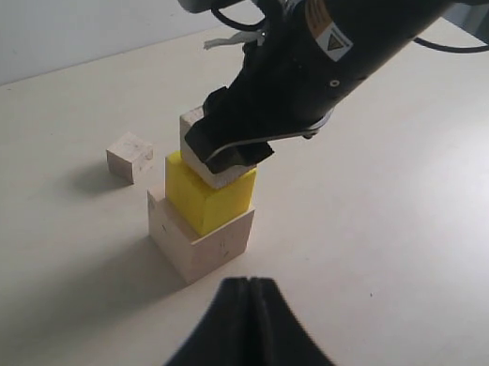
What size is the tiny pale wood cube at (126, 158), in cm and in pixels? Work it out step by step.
Physical span ~ 5.5 cm
Edge pixels: (113, 173), (144, 141)
Apparent span = sqrt((144 - 113)**2 + (173 - 141)**2) = 45 px
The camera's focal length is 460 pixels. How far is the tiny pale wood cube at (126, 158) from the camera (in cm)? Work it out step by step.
Distance = focal length * physical span / apparent span = 460 * 5.5 / 45 = 56.2 cm
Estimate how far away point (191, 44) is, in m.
0.79
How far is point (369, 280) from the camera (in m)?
0.52
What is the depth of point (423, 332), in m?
0.49
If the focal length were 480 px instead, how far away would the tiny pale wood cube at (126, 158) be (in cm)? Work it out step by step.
Distance = focal length * physical span / apparent span = 480 * 5.5 / 45 = 58.7 cm
